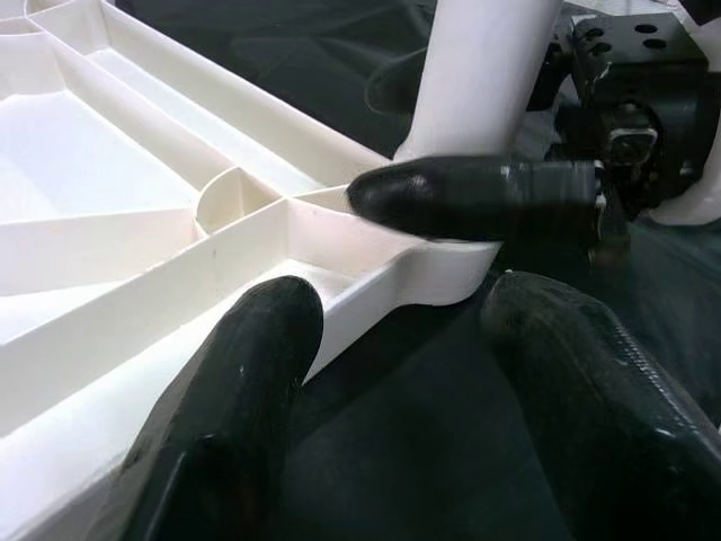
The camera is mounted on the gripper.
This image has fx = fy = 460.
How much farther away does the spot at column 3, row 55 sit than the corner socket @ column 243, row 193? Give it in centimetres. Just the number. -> 6.8
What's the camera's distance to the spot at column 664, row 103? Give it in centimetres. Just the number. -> 12.4
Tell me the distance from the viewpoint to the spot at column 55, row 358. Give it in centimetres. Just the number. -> 13.3
